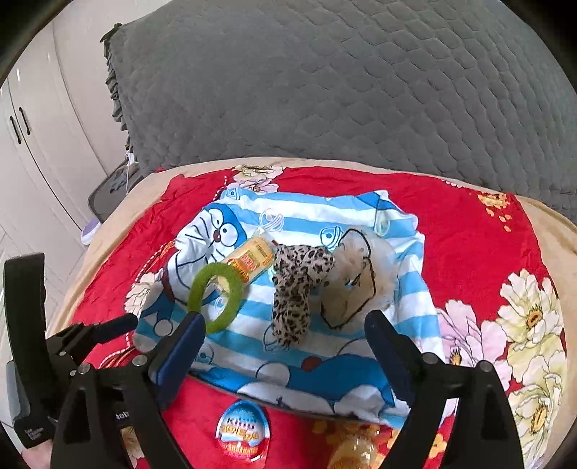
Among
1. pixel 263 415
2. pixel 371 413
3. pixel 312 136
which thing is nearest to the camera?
pixel 371 413

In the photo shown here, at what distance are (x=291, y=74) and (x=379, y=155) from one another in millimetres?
262

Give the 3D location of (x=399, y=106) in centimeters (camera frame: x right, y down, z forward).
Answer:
(23.0, -29.8, 33.8)

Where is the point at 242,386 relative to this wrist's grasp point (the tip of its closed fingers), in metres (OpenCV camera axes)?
(-0.043, 0.090, 0.048)

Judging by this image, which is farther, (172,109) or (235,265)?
(172,109)

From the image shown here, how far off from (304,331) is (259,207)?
0.604 ft

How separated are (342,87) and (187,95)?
0.38 metres

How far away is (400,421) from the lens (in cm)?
12.3

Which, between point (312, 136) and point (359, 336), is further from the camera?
point (312, 136)

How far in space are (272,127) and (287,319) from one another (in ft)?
1.42

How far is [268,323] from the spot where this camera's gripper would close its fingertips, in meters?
0.12

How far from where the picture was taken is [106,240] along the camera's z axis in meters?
0.40

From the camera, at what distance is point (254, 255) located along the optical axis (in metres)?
0.27

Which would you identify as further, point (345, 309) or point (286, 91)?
point (286, 91)

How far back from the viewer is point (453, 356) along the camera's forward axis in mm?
164

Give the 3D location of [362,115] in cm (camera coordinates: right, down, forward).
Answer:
(15.9, -28.5, 38.1)

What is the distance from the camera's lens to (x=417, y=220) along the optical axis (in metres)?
0.22

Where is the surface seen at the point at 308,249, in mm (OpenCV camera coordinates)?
(24, -3, 249)

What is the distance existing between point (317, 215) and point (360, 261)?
0.09 m

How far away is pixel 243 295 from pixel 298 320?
102mm

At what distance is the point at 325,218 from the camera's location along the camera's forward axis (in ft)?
0.92

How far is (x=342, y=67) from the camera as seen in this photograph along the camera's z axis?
31.7 centimetres

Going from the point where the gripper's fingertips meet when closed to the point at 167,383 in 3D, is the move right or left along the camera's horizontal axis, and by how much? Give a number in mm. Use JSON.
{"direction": "left", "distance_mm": 47}

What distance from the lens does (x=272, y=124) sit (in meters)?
0.45

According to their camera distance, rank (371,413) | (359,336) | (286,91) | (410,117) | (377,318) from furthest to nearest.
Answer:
1. (286,91)
2. (410,117)
3. (359,336)
4. (371,413)
5. (377,318)

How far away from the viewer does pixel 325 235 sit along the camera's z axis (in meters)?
0.29

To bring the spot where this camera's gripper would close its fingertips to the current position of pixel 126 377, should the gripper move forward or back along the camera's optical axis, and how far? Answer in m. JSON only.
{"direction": "back", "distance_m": 0.072}
